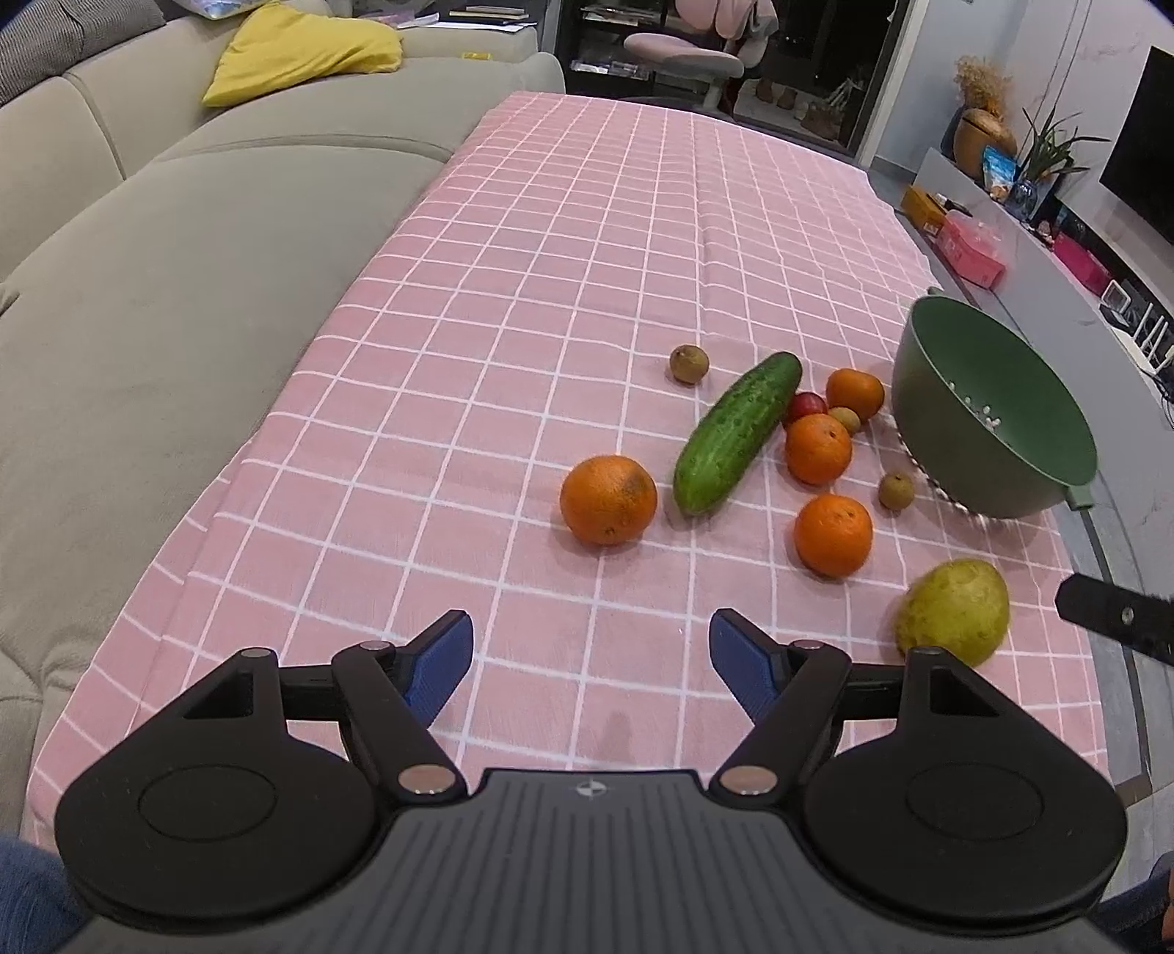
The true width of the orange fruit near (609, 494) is 2.0 inches.
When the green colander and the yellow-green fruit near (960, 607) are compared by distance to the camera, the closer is the yellow-green fruit.
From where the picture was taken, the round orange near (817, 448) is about 12.4 inches away.
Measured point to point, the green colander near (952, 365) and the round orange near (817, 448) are 8.4 inches apart.
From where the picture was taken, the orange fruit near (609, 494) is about 10.6 inches away.
